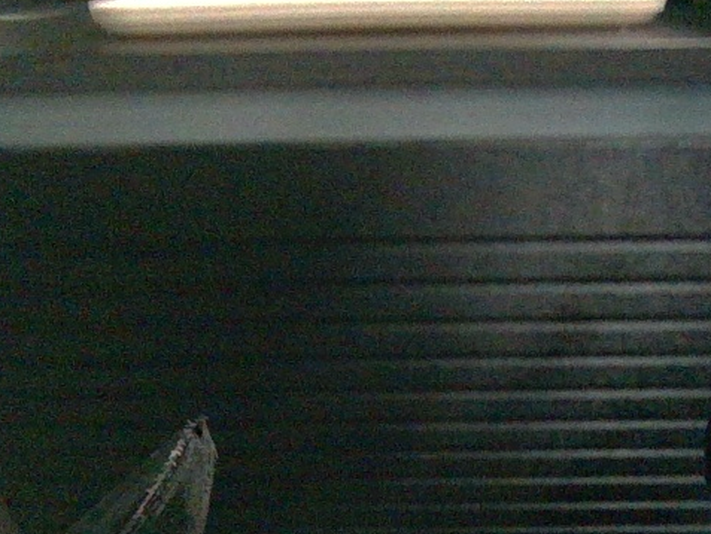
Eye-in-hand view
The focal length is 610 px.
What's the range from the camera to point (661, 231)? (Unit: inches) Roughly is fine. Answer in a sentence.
Relative to the camera, point (661, 231) sits at a depth of 11 in.
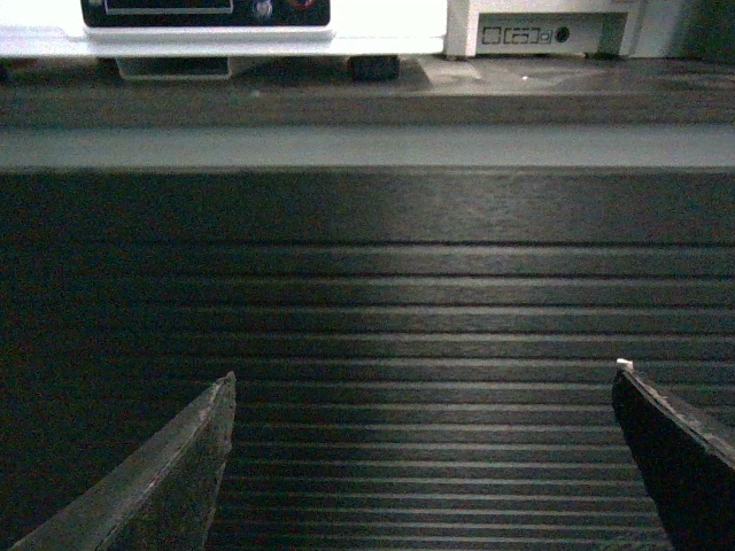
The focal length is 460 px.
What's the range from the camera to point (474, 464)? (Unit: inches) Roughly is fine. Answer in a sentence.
Relative to the camera, point (474, 464) sits at a depth of 15 in.
